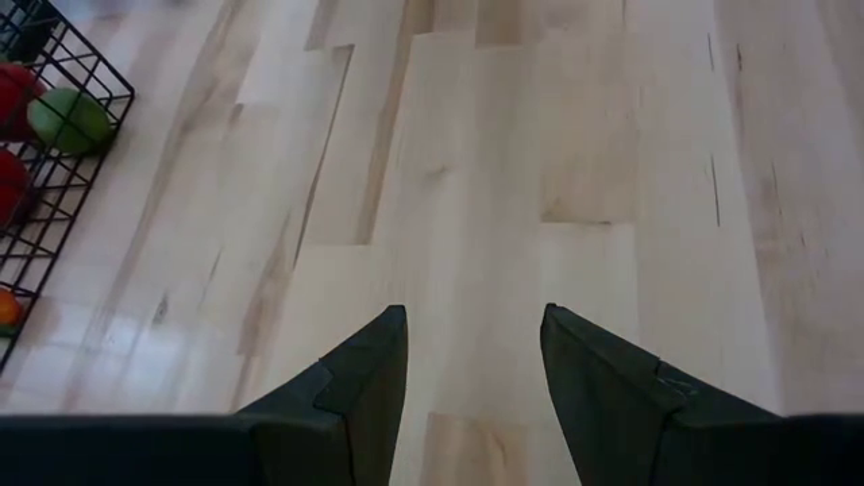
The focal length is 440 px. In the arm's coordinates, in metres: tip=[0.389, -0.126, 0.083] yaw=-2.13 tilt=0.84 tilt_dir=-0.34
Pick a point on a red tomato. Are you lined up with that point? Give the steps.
Red tomato: at (22, 88)
Spot straight below the gripper: (509, 384)
Offset right in the picture ≈ -0.350 m
Offset up in the picture ≈ 0.225 m
Picture right, in the arm's axes = (cos(yaw), sin(yaw)) = (cos(-2.13), sin(-2.13)) = (-0.531, -0.848)
Picture up, in the arm's axes = (-sin(yaw), cos(yaw)) = (0.848, -0.531)
Move = offset right * picture right + offset up * picture up = -0.350 * (-0.531, -0.848) + 0.225 * (0.848, -0.531) = (0.377, 0.177) m
New position = tip + move = (0.389, -0.126) + (0.377, 0.177) = (0.766, 0.051) m
Length of the move = sqrt(0.377^2 + 0.177^2) = 0.416 m
Lined up (within 0.02 m)? 0.416 >= 0.02, so no
